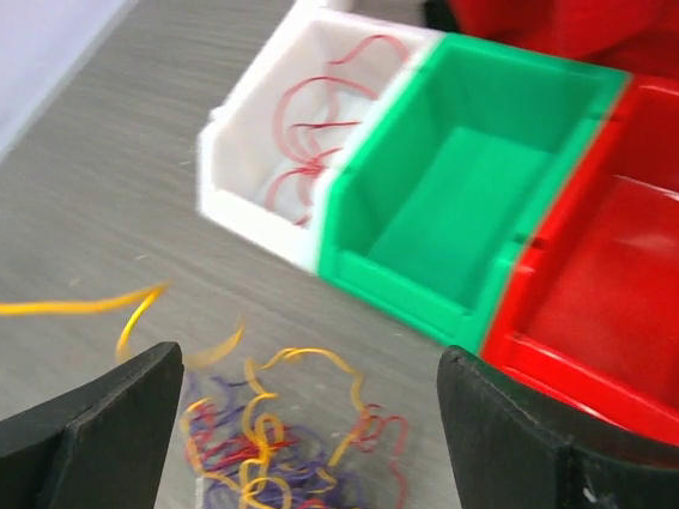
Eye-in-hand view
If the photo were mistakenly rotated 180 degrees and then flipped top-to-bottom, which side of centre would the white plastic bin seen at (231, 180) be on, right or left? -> right
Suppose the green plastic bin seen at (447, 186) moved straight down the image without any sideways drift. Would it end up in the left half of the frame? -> no
